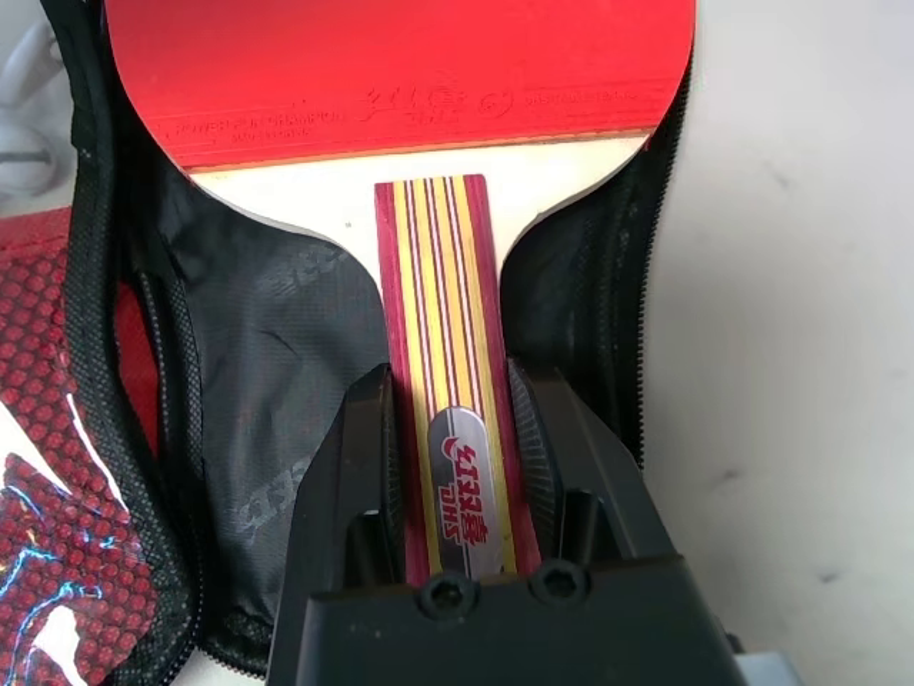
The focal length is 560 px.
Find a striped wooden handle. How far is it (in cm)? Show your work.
Pixel: (467, 515)
Edge pixels: (395, 383), (506, 373)
Apparent span = sqrt((506 - 395)**2 + (383 - 373)**2) = 111 px
Real span ~ 2.4 cm
Distance = focal length * real span / apparent span = 560 * 2.4 / 111 = 12.1 cm
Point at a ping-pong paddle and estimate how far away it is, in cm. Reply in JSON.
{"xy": [410, 135], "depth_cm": 13.6}
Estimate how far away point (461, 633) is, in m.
0.06
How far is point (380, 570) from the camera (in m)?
0.09
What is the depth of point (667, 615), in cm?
6.1
